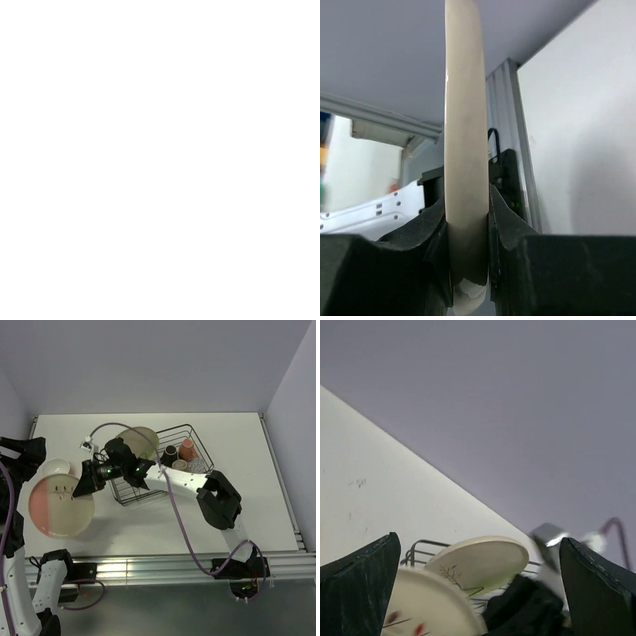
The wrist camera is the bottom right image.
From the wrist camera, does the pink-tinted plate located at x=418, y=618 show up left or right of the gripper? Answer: left
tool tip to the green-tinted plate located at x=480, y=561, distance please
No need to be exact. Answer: approximately 42 cm
